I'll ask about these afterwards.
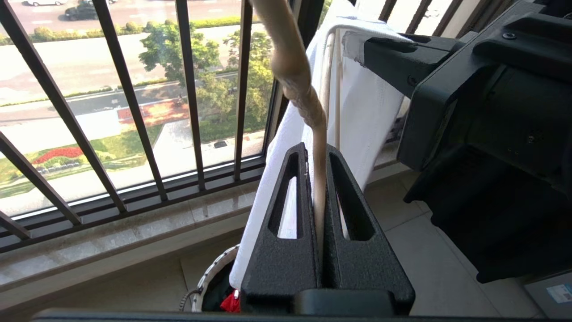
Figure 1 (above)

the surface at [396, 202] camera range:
137 cm
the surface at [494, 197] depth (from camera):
66 cm
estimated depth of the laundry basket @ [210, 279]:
75 cm
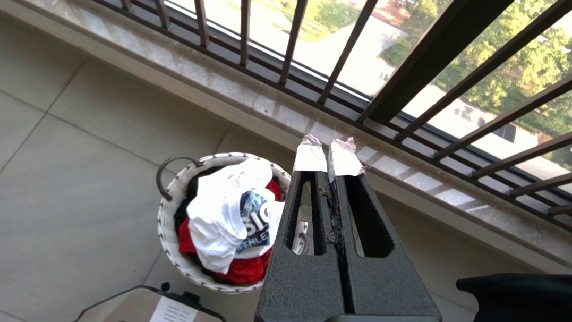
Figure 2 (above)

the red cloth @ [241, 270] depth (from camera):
76 cm
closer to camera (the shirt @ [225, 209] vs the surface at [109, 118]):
the shirt @ [225, 209]
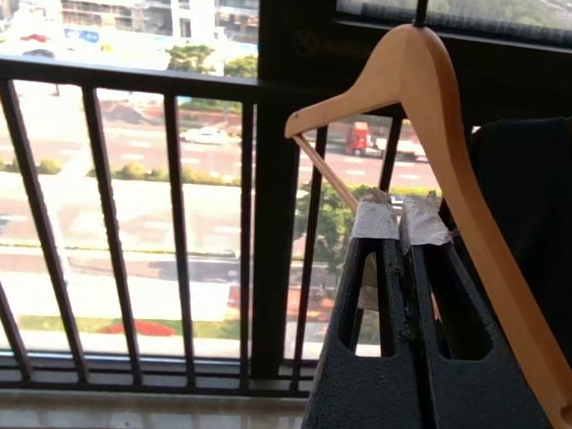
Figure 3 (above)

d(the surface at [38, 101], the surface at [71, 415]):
68 cm
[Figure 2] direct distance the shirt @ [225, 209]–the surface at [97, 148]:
58 cm
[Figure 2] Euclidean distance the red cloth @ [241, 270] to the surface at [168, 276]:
40 cm
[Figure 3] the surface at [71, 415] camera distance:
112 cm
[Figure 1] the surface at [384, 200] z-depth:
135 cm
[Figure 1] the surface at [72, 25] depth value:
43 cm
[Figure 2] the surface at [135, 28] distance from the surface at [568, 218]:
124 cm
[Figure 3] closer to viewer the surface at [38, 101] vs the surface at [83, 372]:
the surface at [38, 101]
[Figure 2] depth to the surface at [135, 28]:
90 cm
